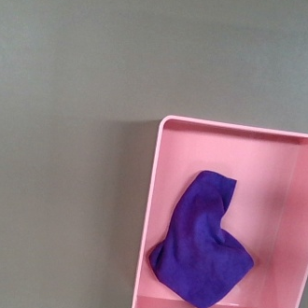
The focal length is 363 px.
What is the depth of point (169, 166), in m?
0.566
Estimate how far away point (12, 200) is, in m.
0.582
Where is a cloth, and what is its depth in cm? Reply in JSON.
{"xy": [201, 249], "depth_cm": 56.9}
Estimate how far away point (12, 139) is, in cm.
55.4
